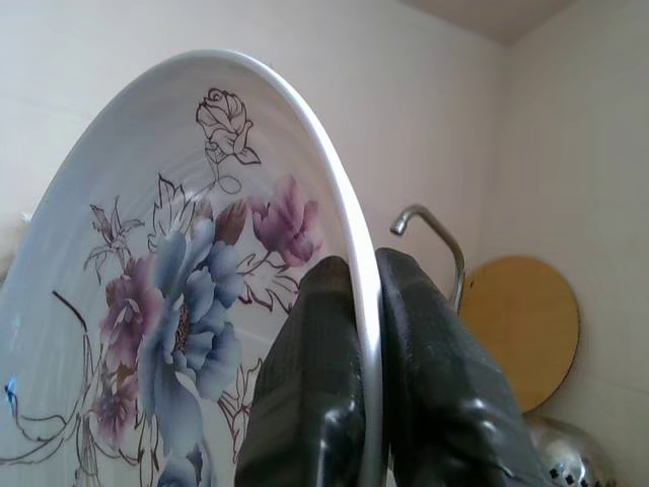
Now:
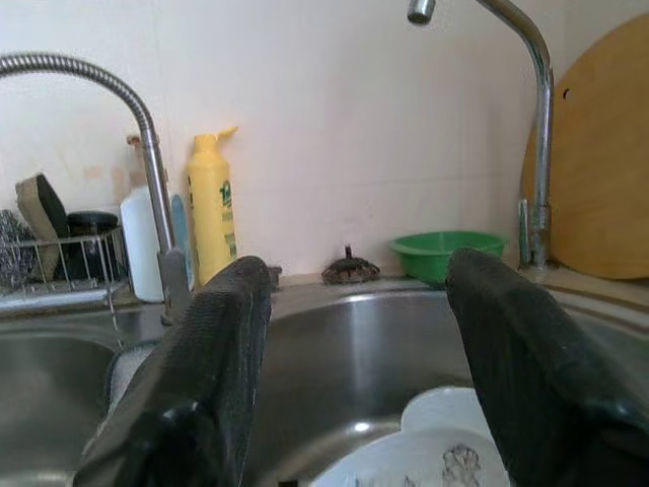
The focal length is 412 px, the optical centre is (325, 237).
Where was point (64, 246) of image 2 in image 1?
hidden
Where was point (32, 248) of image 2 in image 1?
hidden
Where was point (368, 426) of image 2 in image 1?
out of view
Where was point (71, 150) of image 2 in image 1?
hidden
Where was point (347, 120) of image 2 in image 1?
hidden
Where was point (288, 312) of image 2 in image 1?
hidden
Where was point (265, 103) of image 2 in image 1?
hidden
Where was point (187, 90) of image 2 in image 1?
hidden
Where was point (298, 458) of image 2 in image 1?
out of view
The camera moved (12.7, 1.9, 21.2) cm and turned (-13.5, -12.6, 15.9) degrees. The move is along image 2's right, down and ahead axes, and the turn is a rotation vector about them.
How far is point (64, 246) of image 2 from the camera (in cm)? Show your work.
Match in image 1: hidden, so can't triangulate
Depth ≈ 43.1 cm
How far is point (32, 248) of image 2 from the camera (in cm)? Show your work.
Match in image 1: hidden, so can't triangulate
Depth ≈ 42.6 cm
